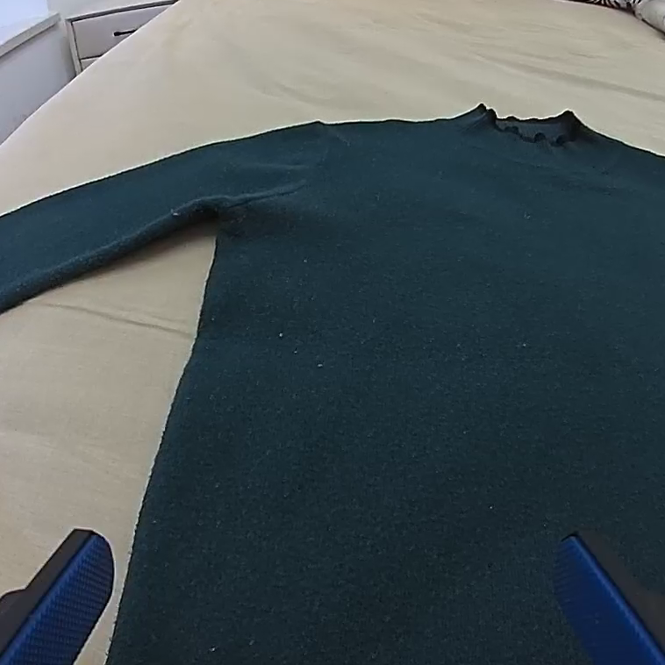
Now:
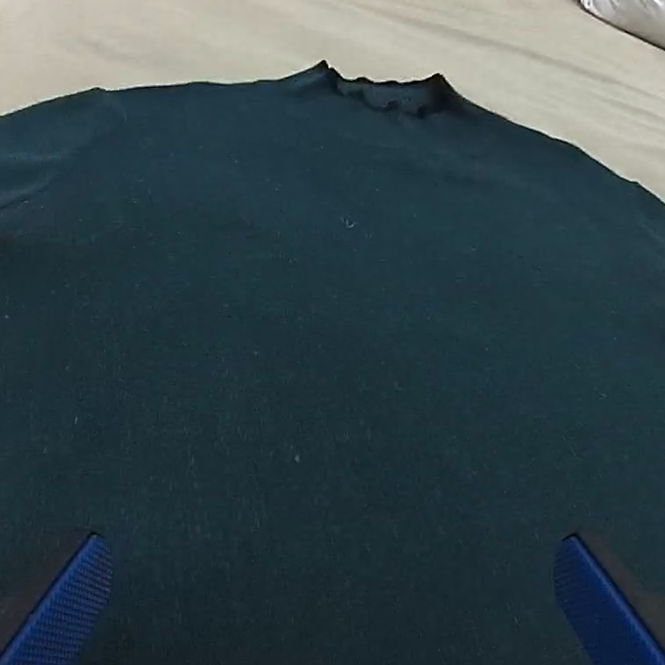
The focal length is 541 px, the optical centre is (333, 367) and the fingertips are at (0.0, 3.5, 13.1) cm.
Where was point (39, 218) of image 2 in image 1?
[312, 202]
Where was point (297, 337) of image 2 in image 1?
[513, 280]
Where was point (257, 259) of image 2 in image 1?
[476, 234]
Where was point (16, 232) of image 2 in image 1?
[299, 209]
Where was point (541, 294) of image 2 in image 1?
out of view
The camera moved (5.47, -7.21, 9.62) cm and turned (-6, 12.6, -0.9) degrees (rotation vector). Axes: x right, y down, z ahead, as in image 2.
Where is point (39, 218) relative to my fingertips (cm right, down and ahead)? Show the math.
In image 1: (312, 202)
Lens distortion: too large to triangulate
Estimated depth ≈ 22.3 cm
Right of the camera ≈ -14.0 cm
Down from the camera ≈ -7.1 cm
Offset = (right, down, depth) − fingertips = (-14.0, -7.1, 22.3) − (0.0, 3.5, 13.1) = (-14.0, -10.6, 9.2) cm
If I closed now, would that point be between the fingertips? no
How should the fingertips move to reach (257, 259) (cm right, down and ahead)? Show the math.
In image 1: (476, 234)
Lens distortion: too large to triangulate
Estimated depth ≈ 23.5 cm
Right of the camera = (x − centre x) × depth ÷ focal length = (257 − 333) × 23.5 ÷ 541 = -3.3 cm
Down from the camera = (y − centre y) × depth ÷ focal length = (259 − 367) × 23.5 ÷ 541 = -4.7 cm
Offset = (right, down, depth) − fingertips = (-3.3, -4.7, 23.5) − (0.0, 3.5, 13.1) = (-3.3, -8.2, 10.4) cm
If I closed now, would that point be between the fingertips? no
